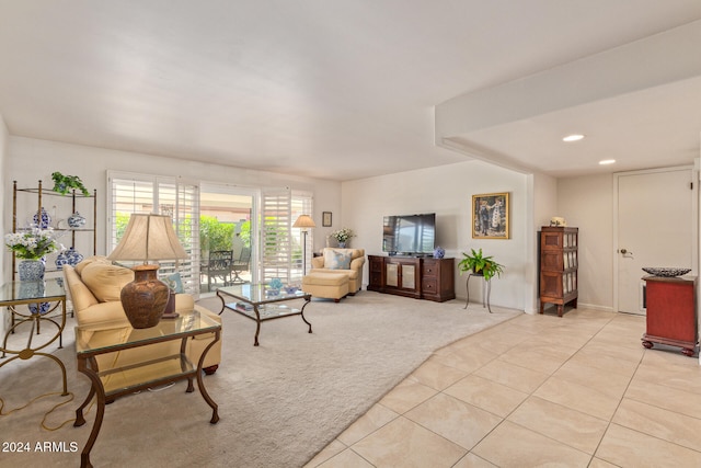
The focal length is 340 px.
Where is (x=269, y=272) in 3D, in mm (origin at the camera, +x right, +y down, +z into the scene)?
(-1547, 737, 6469)

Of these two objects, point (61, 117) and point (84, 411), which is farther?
point (61, 117)

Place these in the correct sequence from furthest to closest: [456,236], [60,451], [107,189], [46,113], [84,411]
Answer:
[456,236] → [107,189] → [46,113] → [84,411] → [60,451]

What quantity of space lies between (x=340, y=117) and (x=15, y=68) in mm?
2551

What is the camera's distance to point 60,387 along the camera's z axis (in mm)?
2551

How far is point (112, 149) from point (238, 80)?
11.0 ft

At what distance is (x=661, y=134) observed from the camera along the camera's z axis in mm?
3105

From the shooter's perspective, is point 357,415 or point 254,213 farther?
point 254,213

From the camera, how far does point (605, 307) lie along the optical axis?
5.16 meters

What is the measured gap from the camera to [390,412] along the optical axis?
223cm

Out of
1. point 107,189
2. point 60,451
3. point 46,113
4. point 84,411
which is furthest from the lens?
point 107,189

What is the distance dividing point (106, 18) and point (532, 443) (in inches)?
133

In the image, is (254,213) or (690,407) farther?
(254,213)

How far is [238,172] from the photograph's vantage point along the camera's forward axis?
20.3 feet

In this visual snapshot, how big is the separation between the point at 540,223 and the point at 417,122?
2.83 meters

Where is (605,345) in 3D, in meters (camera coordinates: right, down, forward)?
(2.69, 1.18, 3.56)

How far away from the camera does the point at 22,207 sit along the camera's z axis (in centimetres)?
426

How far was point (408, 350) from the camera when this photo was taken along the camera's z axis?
3367 millimetres

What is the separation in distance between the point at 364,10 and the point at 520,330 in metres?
3.86

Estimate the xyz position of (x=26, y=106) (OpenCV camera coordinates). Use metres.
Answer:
(-3.09, -1.21, 3.21)

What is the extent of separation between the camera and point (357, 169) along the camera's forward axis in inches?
249

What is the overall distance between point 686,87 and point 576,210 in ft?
12.1

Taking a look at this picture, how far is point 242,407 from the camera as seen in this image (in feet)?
7.45
